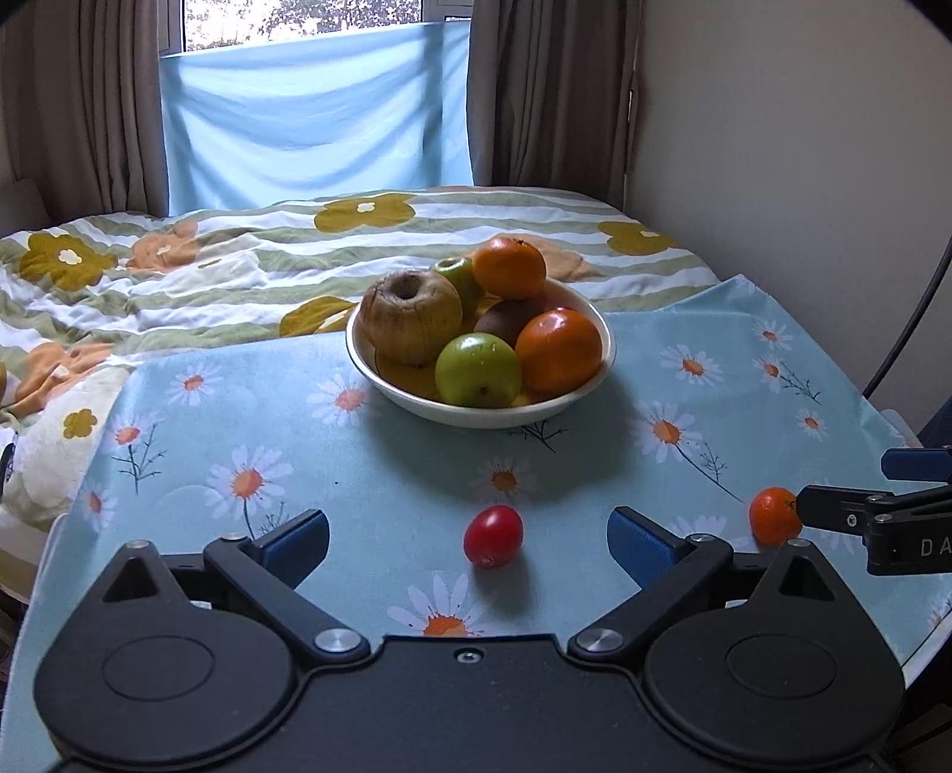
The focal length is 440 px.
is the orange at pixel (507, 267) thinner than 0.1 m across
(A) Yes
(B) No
(A)
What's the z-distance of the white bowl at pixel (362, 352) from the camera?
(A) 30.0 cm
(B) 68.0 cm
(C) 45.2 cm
(A)
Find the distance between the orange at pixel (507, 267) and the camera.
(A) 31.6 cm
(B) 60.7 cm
(A)
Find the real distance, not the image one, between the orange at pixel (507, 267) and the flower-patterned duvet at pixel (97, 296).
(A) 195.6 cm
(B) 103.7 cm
(B)
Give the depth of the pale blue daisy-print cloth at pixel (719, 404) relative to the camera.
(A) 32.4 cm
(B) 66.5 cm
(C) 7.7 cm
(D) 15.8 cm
(A)
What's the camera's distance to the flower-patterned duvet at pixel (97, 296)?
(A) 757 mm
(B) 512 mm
(A)
